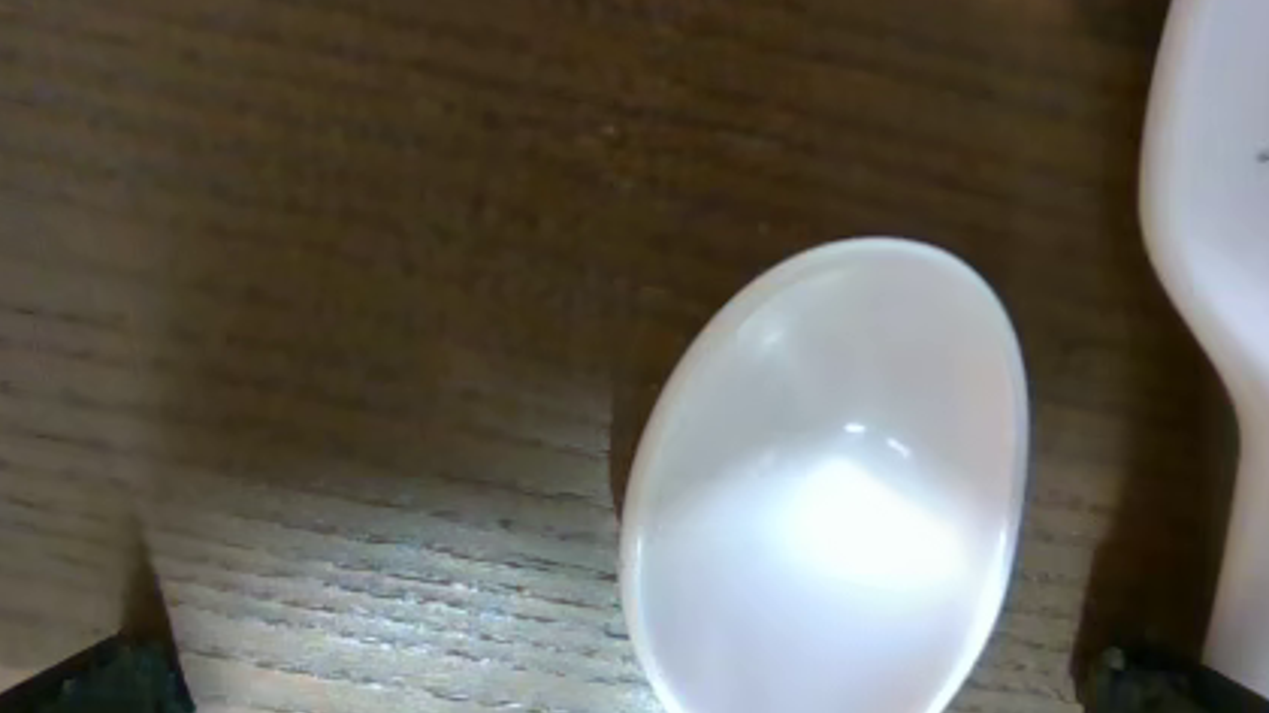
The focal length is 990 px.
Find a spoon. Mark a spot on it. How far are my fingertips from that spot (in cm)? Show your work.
Where the fingertips would meet: at (611, 693), depth: about 9.5 cm
Spoon: at (826, 490), depth: about 7.9 cm
Ahead = object depth - fingertip depth = 7.9 - 9.5 = -1.6 cm
Right of the fingertips: about 1.7 cm
Down from the fingertips: about -2.2 cm
Distance = sqrt(ahead^2 + right^2 + down^2) = sqrt((-1.6)^2 + 1.7^2 + (-2.2)^2) = 3.2 cm
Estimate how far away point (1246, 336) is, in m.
0.08
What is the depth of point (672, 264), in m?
0.08
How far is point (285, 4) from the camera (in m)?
0.07
